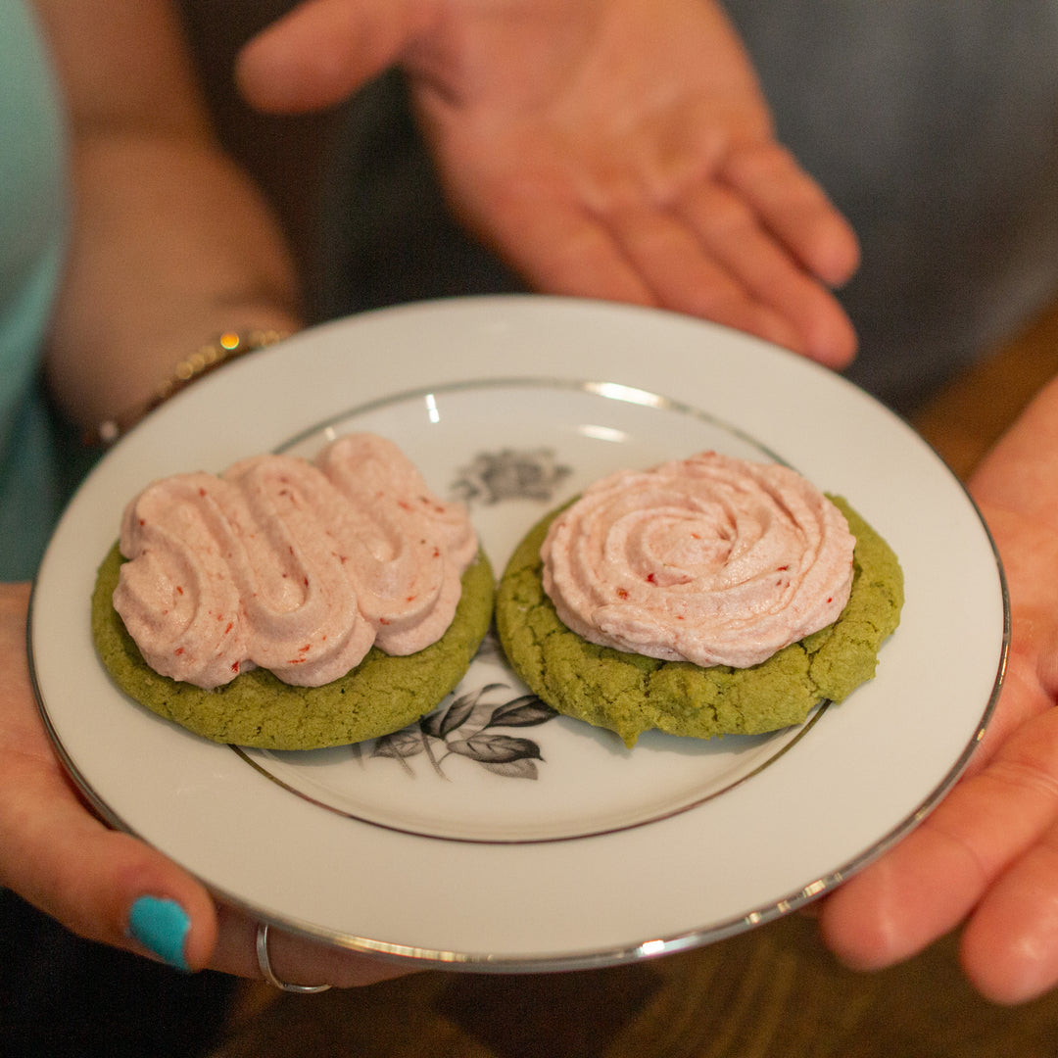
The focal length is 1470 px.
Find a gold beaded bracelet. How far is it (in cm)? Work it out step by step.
Pixel: (185, 377)
Edges: (88, 440), (274, 330)
Size in the image = √((274 − 88)² + (440 − 330)²) = 216 px
Physical size ≈ 5.7 cm
Distance = focal length × physical size ÷ size in the image = 1470 × 5.7 ÷ 216 = 38.8 cm
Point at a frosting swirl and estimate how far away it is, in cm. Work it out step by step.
Pixel: (291, 564)
Edges: (114, 596), (475, 539)
Size in the image = √((475 − 114)² + (596 − 539)²) = 365 px
Physical size ≈ 7.3 cm
Distance = focal length × physical size ÷ size in the image = 1470 × 7.3 ÷ 365 = 29.4 cm
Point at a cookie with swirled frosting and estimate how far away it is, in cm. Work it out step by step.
Pixel: (699, 599)
Edges: (497, 615), (902, 586)
Size in the image = √((902 − 497)² + (615 − 586)²) = 406 px
Physical size ≈ 8.0 cm
Distance = focal length × physical size ÷ size in the image = 1470 × 8.0 ÷ 406 = 29.0 cm
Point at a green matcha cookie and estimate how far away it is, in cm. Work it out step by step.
Pixel: (684, 682)
Edges: (512, 662), (881, 644)
Size in the image = √((881 − 512)² + (662 − 644)²) = 369 px
Physical size ≈ 7.2 cm
Distance = focal length × physical size ÷ size in the image = 1470 × 7.2 ÷ 369 = 28.7 cm
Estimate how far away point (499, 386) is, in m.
0.36
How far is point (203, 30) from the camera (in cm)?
45.2
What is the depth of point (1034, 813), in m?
0.27
